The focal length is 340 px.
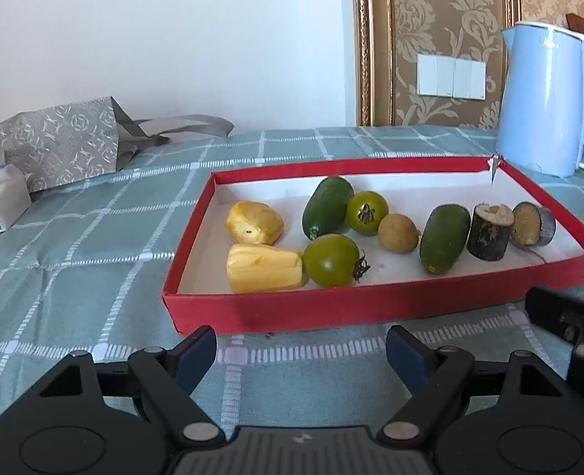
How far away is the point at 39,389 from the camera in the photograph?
0.064 m

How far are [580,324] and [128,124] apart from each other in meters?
0.598

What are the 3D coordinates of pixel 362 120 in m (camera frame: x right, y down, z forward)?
(0.142, -0.241, 0.662)

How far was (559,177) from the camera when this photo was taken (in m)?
0.397

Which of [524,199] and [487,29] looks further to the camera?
[487,29]

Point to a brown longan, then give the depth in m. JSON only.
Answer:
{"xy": [398, 232], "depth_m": 0.238}

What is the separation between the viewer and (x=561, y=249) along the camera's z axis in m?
0.231

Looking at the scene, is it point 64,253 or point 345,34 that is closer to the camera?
point 64,253

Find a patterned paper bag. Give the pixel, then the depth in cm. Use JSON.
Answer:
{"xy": [54, 141], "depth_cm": 42.7}

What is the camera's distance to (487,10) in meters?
0.543

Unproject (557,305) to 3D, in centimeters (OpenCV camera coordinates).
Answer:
(11.1, 2.7, 10.9)

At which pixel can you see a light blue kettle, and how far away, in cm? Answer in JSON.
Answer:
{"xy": [547, 100], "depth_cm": 36.8}

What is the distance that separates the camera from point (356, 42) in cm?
58.4

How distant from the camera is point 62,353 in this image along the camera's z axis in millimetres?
180

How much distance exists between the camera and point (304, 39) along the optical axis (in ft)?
2.169

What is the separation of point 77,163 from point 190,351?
46.7 centimetres

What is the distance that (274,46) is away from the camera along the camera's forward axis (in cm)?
66.5

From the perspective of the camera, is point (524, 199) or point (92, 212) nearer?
point (524, 199)

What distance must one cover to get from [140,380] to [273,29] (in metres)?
0.751

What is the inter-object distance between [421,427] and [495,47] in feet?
2.731

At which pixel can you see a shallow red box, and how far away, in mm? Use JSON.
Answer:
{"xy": [351, 304], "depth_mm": 179}
